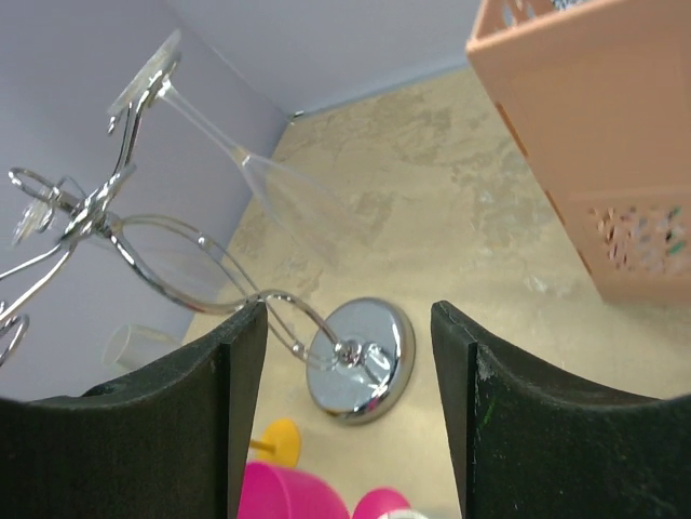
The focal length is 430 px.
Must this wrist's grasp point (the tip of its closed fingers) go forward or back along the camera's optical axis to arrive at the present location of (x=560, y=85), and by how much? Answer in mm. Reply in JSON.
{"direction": "forward", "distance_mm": 34}

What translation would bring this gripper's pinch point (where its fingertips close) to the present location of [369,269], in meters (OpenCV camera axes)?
(0.024, -0.010, 0.409)

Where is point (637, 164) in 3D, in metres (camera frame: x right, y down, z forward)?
(0.143, -0.050, 0.211)

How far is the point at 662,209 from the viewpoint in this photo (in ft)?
0.769

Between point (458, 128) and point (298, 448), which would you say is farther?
point (458, 128)

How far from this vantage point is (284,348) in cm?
59.3

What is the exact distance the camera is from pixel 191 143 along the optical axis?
2.710 ft

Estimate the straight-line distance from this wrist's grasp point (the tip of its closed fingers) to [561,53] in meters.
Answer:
0.135

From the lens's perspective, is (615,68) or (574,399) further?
(615,68)

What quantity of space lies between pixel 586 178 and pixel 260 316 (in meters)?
0.197

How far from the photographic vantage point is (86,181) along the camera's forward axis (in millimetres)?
699

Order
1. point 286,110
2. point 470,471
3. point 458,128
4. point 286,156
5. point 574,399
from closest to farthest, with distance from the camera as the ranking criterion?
point 574,399 < point 470,471 < point 458,128 < point 286,156 < point 286,110

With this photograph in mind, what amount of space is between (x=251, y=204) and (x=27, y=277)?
1.294ft

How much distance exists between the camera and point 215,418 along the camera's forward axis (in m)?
0.093

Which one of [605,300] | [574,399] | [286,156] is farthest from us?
[286,156]

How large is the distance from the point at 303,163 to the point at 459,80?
1.048 feet

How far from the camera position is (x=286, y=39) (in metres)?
0.761

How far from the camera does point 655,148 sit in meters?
0.197

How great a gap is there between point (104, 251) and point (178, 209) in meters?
0.154

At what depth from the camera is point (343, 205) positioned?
659mm

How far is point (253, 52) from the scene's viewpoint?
824 mm

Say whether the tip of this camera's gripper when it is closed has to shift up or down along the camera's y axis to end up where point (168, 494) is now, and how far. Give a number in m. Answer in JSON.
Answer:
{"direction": "down", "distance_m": 0.024}

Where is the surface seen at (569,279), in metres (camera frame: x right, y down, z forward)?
(0.199, 0.013, 0.387)

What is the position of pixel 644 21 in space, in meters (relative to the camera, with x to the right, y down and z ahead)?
(0.103, -0.086, 0.148)

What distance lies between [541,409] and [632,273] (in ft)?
0.989

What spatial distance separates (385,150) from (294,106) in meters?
0.374

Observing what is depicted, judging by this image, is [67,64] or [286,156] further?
[286,156]
